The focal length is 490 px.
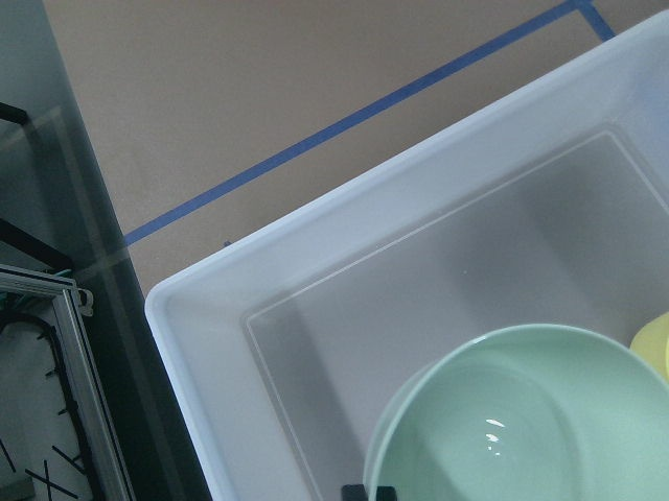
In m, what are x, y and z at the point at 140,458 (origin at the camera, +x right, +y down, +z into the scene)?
(-0.490, 0.518, 1.222)

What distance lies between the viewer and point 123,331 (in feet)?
4.310

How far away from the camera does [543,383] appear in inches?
8.62

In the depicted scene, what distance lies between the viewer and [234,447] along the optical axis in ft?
0.888

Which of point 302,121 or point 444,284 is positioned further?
point 302,121

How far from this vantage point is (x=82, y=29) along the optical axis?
451mm

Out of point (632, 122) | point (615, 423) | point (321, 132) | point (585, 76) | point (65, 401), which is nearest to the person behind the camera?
point (615, 423)

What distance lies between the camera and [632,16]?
1.140 feet

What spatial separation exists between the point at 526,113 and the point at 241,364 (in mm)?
236

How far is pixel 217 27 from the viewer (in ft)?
1.378

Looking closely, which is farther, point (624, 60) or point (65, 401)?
point (65, 401)

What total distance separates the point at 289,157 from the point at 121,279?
1.129m

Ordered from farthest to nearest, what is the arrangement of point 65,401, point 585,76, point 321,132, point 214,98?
point 65,401, point 214,98, point 321,132, point 585,76

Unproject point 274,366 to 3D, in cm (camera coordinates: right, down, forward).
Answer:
(-4.3, 8.1, 34.6)

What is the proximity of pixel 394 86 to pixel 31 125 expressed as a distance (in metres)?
1.568

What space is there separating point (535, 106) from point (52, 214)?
1.521 metres

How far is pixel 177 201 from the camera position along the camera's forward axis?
1.284 feet

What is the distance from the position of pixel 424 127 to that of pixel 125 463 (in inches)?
48.05

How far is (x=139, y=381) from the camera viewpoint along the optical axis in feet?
4.167

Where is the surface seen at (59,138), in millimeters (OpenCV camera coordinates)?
(-856, -358, 1505)

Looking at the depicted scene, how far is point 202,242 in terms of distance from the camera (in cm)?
37.9

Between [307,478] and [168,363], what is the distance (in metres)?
0.137

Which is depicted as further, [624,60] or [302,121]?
[302,121]
